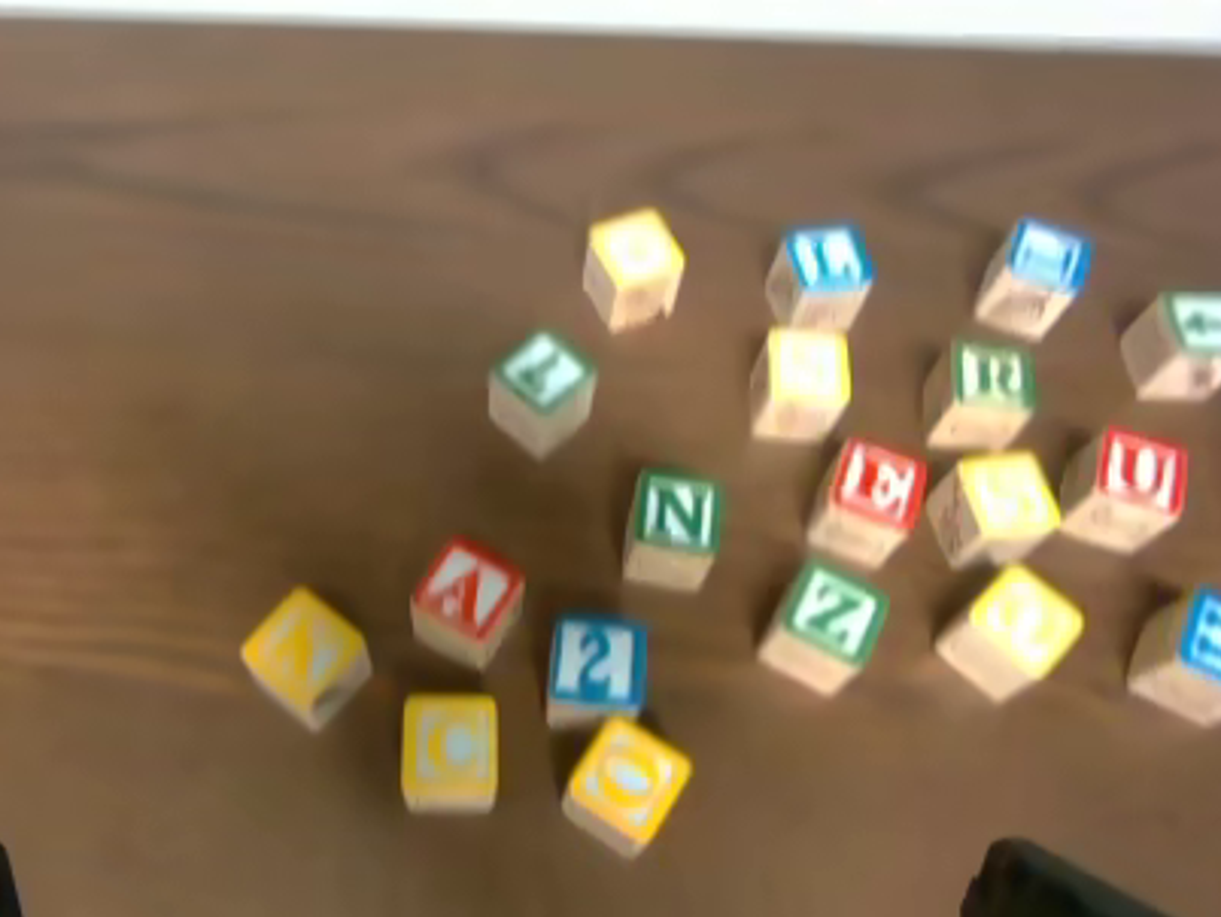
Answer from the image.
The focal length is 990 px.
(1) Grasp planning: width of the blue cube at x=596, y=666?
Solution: Just about 3.1 centimetres.
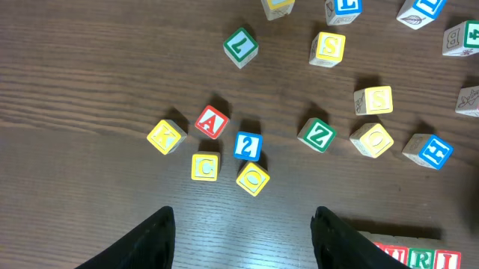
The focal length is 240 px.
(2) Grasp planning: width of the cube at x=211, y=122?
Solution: Just about 3.1 centimetres.
